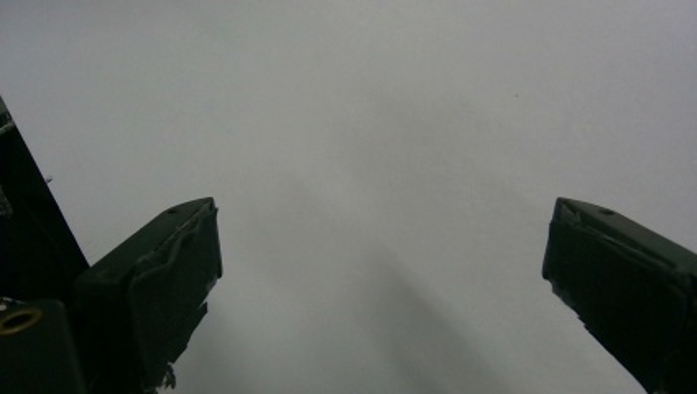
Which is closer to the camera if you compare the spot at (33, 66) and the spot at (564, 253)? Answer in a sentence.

The closer one is the spot at (564, 253).

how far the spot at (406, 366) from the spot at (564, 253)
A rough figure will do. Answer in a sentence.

It's about 8 centimetres.

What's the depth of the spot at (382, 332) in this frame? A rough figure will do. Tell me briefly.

Looks like 14 centimetres.

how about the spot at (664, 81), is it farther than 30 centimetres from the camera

no

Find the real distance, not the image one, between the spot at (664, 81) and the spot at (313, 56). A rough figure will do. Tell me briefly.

20 centimetres or so.

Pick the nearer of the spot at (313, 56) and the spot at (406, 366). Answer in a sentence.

That's the spot at (406, 366).

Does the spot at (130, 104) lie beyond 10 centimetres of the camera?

yes

